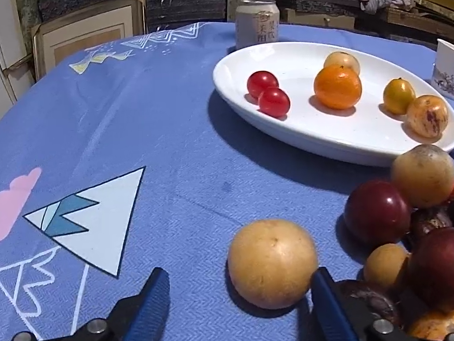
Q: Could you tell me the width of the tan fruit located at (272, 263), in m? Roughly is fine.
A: roughly 0.04 m
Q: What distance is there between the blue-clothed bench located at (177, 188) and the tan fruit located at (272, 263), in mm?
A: roughly 97 mm
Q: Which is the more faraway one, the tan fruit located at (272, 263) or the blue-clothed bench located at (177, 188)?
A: the blue-clothed bench
